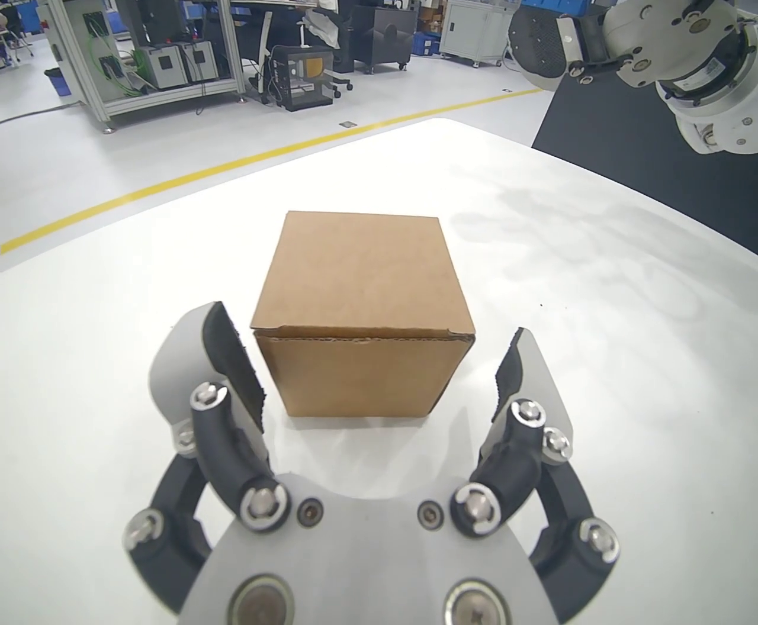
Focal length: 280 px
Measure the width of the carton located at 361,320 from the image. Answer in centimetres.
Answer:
7.8 cm
